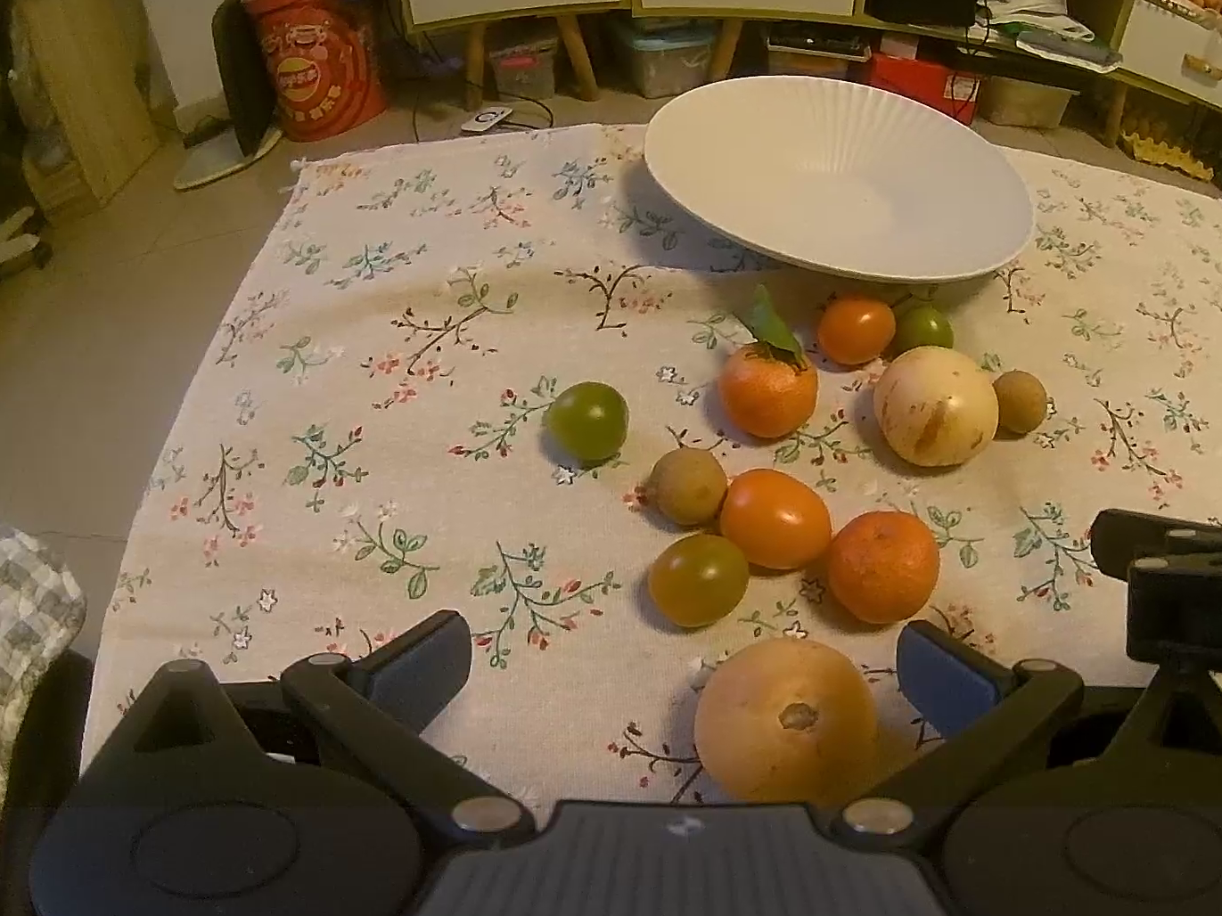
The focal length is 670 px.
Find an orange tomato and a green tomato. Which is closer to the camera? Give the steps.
Orange tomato: at (776, 517), depth ~ 21.4 cm
Green tomato: at (586, 419), depth ~ 23.8 cm
Comparison: 21.4 < 23.8
Answer: orange tomato
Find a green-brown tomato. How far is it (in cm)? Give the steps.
Location: (698, 579)
Edges: (663, 615), (734, 545)
Apparent size = sqrt((734 - 663)**2 + (615 - 545)**2) = 100 px
Actual size ~ 3.1 cm
Distance from the camera = focal length * actual size / apparent size = 670 * 3.1 / 100 = 20.8 cm
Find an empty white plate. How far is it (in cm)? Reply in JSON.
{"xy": [839, 190], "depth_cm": 35.4}
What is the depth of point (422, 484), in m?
0.243
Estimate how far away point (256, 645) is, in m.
0.200
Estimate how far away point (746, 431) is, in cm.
25.4
